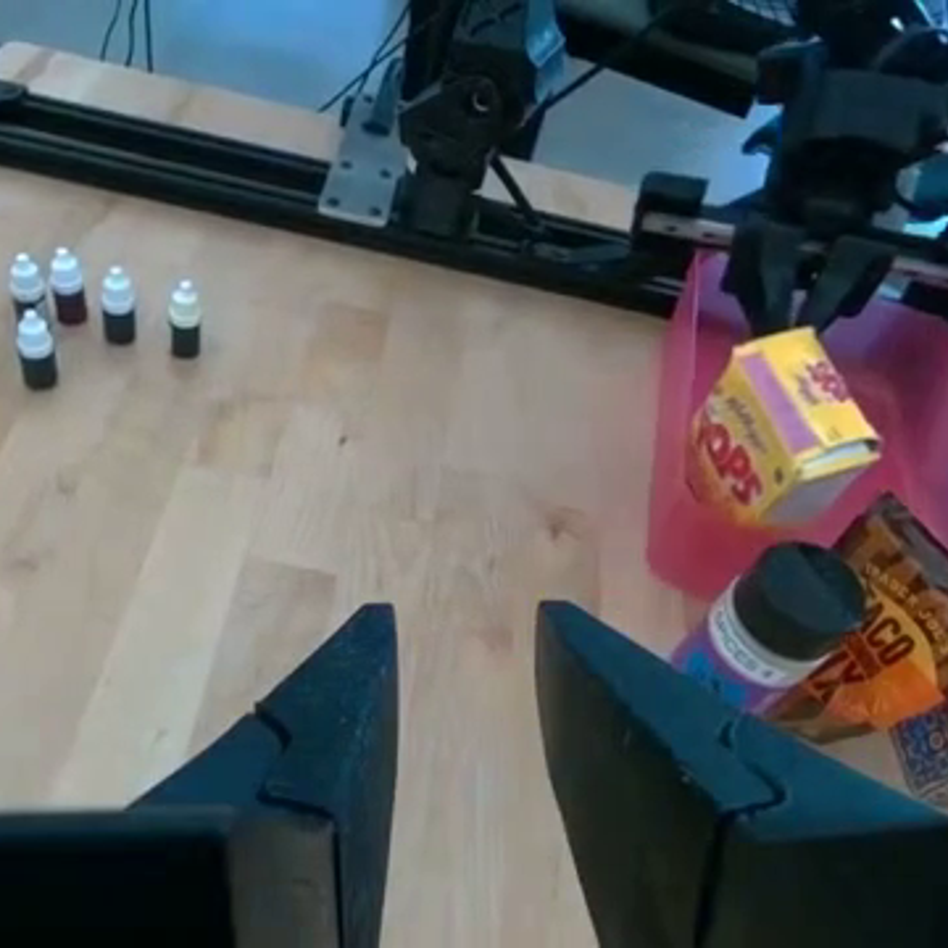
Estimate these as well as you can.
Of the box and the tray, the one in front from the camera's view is the box.
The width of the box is 8.2cm.
